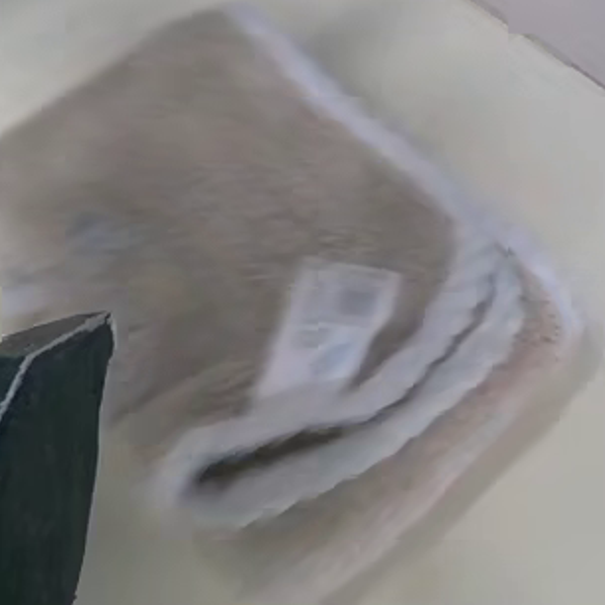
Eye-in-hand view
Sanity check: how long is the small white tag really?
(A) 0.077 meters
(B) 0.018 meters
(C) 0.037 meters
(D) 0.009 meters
(C) 0.037 meters
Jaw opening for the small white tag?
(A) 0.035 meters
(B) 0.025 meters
(B) 0.025 meters
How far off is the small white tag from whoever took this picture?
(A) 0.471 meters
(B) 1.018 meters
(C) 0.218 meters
(C) 0.218 meters
